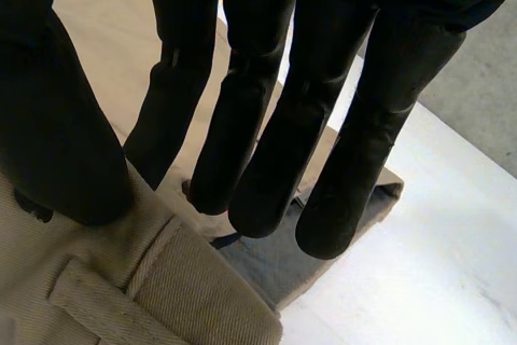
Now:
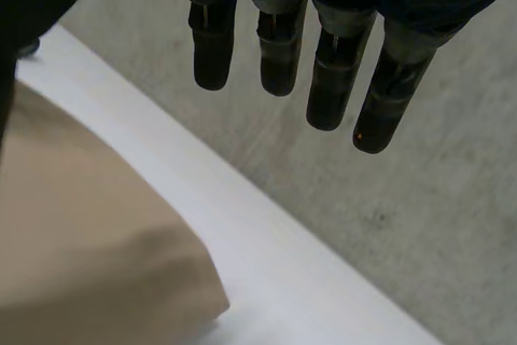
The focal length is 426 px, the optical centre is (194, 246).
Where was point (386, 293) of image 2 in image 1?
[432, 111]
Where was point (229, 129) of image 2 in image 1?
out of view
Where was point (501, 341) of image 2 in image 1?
out of view
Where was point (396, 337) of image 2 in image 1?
[441, 141]
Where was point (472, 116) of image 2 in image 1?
out of view
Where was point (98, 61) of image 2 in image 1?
out of view
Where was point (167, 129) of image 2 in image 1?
out of view
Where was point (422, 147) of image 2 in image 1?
out of view
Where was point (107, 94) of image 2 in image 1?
out of view
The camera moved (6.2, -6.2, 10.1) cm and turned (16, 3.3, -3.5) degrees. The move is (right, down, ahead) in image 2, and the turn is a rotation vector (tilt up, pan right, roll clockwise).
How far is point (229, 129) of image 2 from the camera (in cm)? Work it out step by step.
Same point in image 1: out of view, so can't triangulate
Depth by eye ~ 65.8 cm
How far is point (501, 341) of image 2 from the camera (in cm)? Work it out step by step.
Same point in image 1: out of view, so can't triangulate
Depth by eye ~ 50.3 cm
